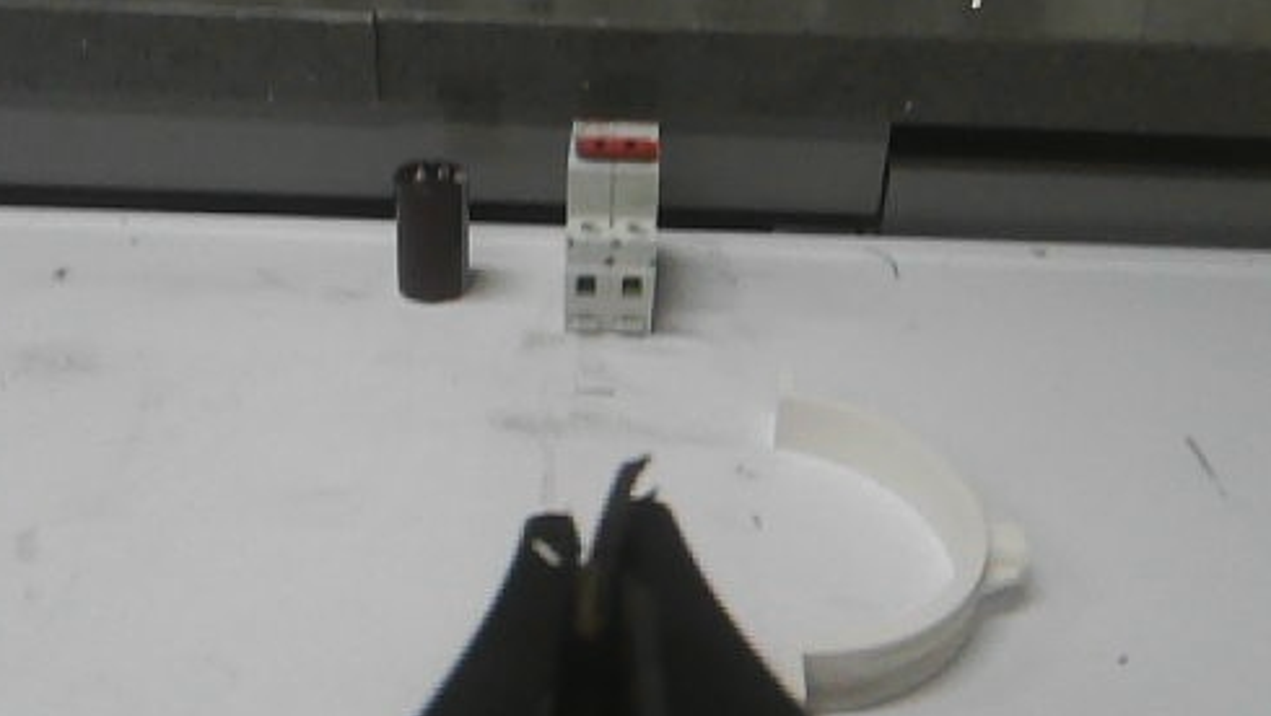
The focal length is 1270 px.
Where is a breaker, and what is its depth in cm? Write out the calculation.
Pixel: (616, 156)
Edge pixels: (566, 225), (654, 228)
Size in the image = √((654 − 566)² + (228 − 225)²) = 88 px
Actual size ≈ 3.4 cm
Depth = focal length × actual size ÷ size in the image = 1270 × 3.4 ÷ 88 = 49.1 cm
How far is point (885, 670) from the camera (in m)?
0.34
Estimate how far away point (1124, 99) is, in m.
0.54
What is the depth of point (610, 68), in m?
0.55
